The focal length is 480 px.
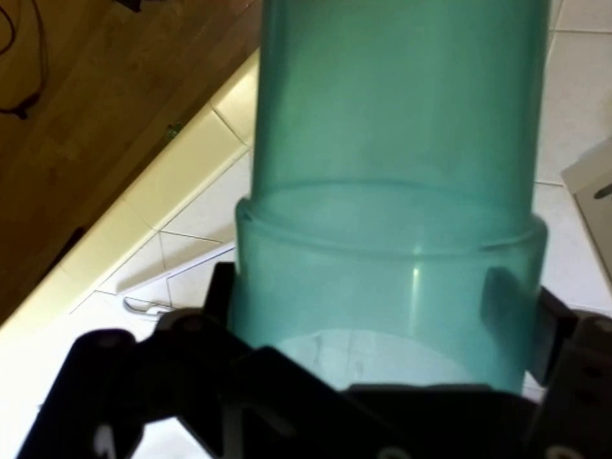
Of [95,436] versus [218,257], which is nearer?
[95,436]

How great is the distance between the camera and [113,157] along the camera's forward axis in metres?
1.63

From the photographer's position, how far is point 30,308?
0.63 meters

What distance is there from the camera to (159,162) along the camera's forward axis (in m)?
0.46

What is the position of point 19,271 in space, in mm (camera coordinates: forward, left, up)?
(2088, 1309, -192)

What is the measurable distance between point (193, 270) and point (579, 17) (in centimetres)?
40.3

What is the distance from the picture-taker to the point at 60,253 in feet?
6.12

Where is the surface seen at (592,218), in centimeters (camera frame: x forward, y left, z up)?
(28.5, -16.3, 0.6)

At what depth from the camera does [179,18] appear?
52.17 inches

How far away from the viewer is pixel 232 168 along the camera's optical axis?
43.8 cm

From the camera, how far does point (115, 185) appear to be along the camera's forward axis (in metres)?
1.69

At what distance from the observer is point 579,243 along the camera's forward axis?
393 mm

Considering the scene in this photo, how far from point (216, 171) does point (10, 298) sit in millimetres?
2268

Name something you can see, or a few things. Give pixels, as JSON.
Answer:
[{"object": "cup", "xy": [392, 157]}]

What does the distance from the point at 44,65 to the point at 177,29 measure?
20.49 inches

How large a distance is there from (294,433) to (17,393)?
87.2cm

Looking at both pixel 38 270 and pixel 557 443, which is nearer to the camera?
pixel 557 443

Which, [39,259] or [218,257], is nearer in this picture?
[218,257]
